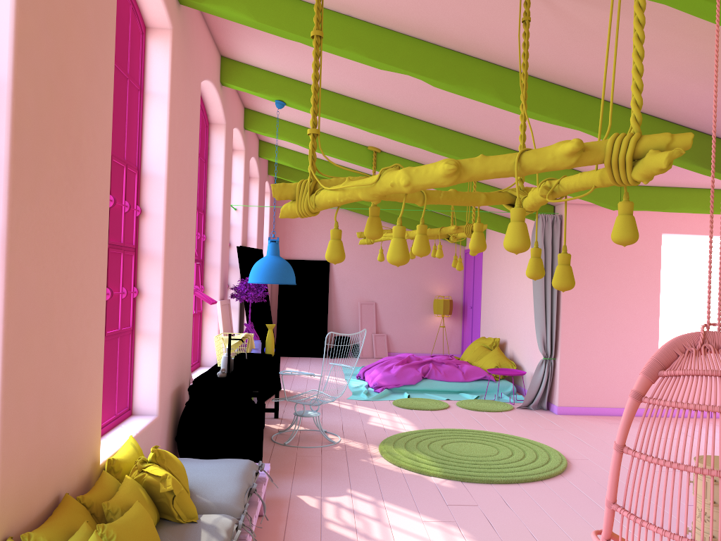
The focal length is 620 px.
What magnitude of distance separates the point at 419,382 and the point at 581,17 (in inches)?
276

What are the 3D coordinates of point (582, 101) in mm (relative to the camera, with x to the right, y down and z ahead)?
(1736, -1379, 4879)

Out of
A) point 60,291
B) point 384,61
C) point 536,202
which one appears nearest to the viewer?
point 60,291

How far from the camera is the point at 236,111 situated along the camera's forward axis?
8031 millimetres

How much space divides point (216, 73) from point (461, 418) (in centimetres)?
515

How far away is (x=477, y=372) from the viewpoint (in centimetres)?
1025

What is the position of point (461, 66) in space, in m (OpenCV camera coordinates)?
(0.78, -1.63, 4.82)

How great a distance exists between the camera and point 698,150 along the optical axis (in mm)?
4936

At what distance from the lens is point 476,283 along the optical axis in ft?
44.5

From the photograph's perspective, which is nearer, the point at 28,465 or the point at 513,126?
the point at 28,465

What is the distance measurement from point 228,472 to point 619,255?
6677 mm

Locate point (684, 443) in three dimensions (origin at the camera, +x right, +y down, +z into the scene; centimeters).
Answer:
(116, 59, 224)

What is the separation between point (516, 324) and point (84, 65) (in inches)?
346

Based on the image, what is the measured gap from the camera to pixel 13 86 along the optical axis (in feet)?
7.67

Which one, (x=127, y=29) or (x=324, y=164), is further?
(x=324, y=164)

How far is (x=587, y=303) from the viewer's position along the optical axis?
869 cm

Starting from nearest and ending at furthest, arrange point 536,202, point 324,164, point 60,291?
point 60,291, point 536,202, point 324,164

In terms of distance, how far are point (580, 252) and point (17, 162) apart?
7665 millimetres

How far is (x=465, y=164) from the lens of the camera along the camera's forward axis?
2.45 metres

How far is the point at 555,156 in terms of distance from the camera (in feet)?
7.59

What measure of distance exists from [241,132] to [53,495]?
6.42m

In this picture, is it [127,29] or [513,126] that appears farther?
[513,126]

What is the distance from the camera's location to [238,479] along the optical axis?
12.8 feet
